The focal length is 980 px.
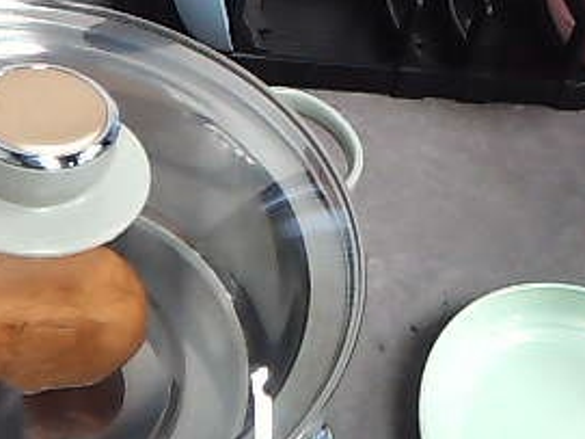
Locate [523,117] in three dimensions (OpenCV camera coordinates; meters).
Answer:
(0.164, -0.072, 0.683)

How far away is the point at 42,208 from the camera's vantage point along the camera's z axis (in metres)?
0.31

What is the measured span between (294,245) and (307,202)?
0.061ft

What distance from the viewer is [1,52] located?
41.1 cm

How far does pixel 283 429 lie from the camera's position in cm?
33.5

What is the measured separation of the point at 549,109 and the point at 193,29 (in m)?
0.28

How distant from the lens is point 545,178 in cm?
64.5

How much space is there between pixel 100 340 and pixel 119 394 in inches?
2.31

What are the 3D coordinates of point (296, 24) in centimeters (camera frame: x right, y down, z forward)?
(0.3, -13.5, 67.7)

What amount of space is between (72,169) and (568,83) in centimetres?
46.5

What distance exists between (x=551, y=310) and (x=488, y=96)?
0.613ft

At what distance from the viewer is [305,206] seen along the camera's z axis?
0.40 metres

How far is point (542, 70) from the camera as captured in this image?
2.304ft

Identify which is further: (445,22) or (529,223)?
(445,22)

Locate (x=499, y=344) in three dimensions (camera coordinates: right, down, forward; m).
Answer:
(0.114, 0.069, 0.537)

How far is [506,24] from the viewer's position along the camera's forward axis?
0.73m

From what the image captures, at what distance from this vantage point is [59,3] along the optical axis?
42.4 centimetres

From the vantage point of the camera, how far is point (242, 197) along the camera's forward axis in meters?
0.43

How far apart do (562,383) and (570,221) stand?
0.13m
